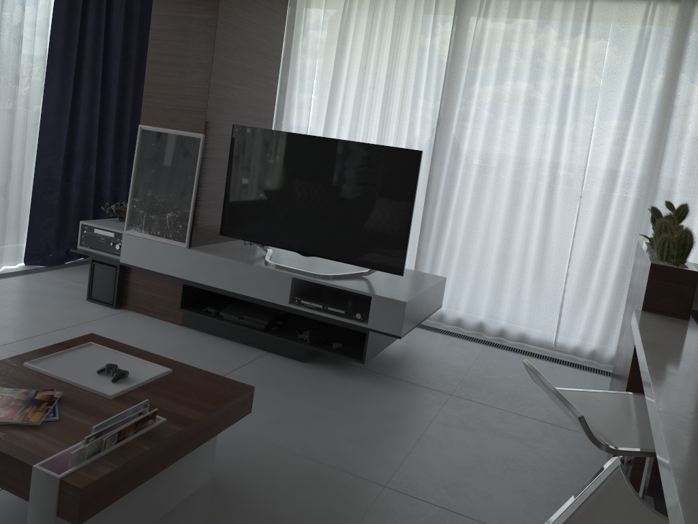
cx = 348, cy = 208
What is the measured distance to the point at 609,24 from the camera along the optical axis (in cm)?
411

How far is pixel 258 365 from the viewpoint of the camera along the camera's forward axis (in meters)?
3.32

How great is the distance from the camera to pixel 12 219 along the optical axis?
14.7 feet

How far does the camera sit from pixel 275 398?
2930 mm

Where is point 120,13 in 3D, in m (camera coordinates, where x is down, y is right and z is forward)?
(-1.62, -1.89, 5.00)

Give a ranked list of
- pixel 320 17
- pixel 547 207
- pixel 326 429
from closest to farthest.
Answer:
pixel 326 429
pixel 547 207
pixel 320 17

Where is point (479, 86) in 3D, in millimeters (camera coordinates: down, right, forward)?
(-898, 968, 4465)

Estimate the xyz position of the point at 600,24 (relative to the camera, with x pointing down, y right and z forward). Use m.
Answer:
(-1.26, 1.72, 4.11)

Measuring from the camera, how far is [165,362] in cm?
232

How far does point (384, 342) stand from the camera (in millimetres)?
3502

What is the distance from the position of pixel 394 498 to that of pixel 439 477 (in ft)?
0.91

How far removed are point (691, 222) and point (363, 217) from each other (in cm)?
222

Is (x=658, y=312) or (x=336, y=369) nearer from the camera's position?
(x=658, y=312)

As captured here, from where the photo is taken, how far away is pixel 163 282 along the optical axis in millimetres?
3812

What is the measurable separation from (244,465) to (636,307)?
183 cm

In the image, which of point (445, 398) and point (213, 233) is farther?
point (213, 233)

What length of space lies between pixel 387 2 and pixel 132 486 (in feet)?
13.1

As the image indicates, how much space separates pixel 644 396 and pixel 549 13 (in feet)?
10.2

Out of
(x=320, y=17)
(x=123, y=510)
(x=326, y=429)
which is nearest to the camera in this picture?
(x=123, y=510)

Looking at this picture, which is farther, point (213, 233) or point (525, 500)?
point (213, 233)

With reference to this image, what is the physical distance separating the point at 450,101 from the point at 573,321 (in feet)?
5.98

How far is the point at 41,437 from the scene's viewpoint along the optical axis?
1.68 m

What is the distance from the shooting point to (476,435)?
2.84m
